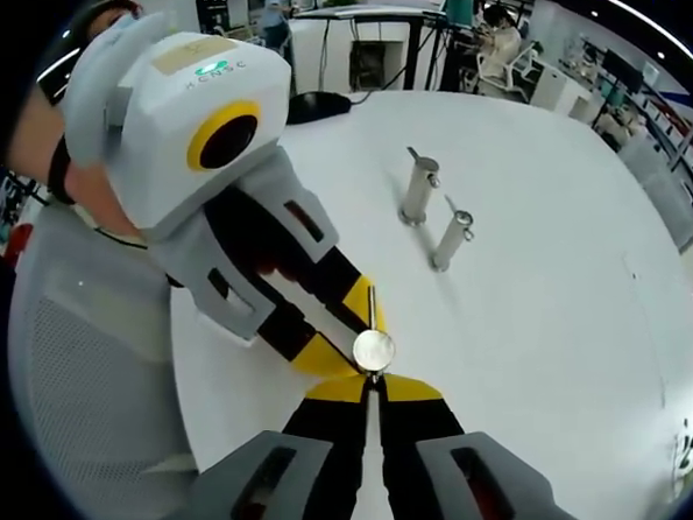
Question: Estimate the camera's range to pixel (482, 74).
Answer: 1353 mm

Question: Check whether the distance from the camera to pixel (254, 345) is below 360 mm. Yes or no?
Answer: Yes

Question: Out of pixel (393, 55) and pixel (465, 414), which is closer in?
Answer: Pixel (465, 414)

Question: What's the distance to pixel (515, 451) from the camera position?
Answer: 114 mm

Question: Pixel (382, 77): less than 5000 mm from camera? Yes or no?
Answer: Yes

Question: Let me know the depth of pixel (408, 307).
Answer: 183 mm

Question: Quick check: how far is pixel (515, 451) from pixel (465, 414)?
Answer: 65 mm

